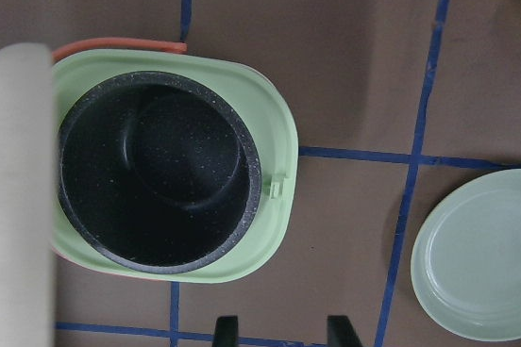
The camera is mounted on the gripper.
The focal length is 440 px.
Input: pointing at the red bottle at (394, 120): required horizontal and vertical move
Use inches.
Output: I don't see a red bottle.
